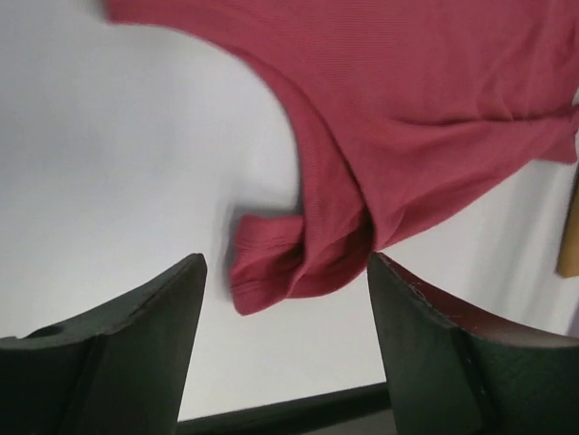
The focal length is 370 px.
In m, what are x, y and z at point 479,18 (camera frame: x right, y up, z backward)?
(0.160, 0.167, -0.310)

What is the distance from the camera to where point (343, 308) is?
12.49 inches

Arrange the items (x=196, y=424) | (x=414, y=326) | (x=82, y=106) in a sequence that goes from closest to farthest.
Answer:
(x=414, y=326)
(x=82, y=106)
(x=196, y=424)

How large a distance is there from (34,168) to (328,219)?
17.5 centimetres

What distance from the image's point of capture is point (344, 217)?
27.3cm

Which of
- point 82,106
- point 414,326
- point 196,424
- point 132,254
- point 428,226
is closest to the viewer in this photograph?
point 414,326

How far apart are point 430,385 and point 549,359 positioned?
4.4 cm

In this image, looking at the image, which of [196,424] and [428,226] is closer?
[196,424]

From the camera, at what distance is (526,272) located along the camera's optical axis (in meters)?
0.514

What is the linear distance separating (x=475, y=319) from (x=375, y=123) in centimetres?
21.0

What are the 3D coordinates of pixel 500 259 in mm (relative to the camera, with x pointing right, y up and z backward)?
(263, -53, -461)

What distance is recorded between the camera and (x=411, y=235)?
12.72 inches

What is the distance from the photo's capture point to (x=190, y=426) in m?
0.260

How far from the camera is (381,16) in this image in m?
0.254

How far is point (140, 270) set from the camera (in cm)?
21.1

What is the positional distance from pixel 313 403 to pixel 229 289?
15.5 centimetres

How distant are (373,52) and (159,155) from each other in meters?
0.162

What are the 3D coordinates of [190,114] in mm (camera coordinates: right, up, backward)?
(-54, 56, -204)

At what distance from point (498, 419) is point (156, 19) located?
200mm

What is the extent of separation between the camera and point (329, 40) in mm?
237

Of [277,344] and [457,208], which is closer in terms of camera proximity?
[277,344]

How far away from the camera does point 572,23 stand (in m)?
0.399
